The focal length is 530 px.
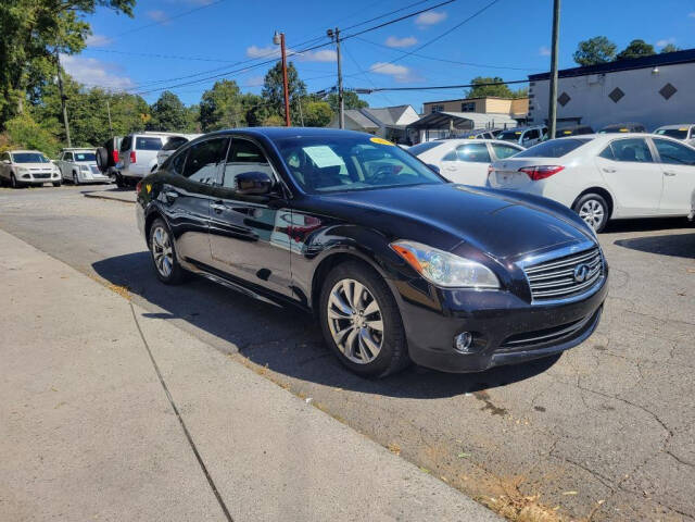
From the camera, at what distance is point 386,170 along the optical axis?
438cm

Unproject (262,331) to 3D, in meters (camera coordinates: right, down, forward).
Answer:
(-0.68, 0.56, 4.28)

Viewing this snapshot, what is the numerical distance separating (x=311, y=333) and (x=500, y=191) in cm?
185

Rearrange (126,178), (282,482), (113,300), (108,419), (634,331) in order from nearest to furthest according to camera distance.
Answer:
(282,482), (108,419), (634,331), (113,300), (126,178)

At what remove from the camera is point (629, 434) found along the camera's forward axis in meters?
2.69

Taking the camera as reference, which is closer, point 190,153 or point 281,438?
point 281,438

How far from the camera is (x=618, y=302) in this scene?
469 cm

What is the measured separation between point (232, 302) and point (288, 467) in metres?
2.76

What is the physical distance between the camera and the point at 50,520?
2.14 metres

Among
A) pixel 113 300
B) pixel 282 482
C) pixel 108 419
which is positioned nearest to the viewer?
pixel 282 482

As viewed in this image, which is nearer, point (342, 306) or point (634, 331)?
point (342, 306)

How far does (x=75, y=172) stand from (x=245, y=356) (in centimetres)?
2420

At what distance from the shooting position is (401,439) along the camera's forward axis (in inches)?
106

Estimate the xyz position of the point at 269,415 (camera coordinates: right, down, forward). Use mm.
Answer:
(-425, 847, 2922)

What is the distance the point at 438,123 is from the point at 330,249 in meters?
42.7

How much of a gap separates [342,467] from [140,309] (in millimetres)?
3122

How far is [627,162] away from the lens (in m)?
7.55

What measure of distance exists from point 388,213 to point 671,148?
648 centimetres

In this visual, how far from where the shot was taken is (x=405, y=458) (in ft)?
8.38

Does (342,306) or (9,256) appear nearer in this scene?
(342,306)

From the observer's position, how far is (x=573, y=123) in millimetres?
28266

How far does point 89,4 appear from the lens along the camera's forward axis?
1379 inches

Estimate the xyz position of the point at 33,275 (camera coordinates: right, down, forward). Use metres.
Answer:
(-3.69, 0.17, 6.26)
